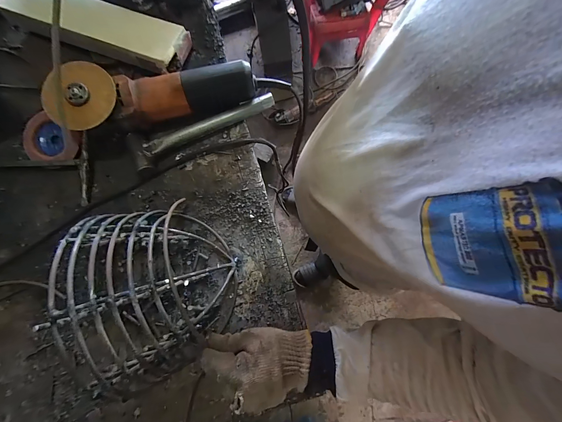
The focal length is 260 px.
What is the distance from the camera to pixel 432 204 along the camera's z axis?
0.20m

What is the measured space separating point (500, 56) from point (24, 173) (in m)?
0.60

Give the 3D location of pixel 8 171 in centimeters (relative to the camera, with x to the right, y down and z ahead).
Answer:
(-43.7, -6.3, 41.6)

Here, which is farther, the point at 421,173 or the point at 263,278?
the point at 263,278

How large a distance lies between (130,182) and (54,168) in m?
0.12

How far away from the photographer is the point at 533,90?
14.1 cm

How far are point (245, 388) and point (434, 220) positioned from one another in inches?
9.87

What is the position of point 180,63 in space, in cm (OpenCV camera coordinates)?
(-16.9, -24.9, 43.8)

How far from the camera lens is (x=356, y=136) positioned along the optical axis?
276mm

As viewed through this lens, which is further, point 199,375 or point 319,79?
point 319,79

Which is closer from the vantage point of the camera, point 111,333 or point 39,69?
point 111,333

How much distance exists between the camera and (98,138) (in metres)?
0.42

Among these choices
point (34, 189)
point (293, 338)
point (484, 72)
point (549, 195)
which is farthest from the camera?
point (34, 189)

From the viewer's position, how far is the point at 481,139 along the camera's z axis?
17.0 cm

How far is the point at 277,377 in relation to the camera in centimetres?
28.8

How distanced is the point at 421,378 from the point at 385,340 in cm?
4.7

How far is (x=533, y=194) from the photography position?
14.0cm

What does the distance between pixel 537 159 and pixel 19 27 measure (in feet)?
2.39

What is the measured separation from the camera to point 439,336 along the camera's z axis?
0.29 m

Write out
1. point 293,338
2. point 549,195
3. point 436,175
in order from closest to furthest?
1. point 549,195
2. point 436,175
3. point 293,338

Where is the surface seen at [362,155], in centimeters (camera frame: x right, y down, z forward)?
(8.3, -5.6, 26.4)

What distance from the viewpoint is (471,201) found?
170 mm
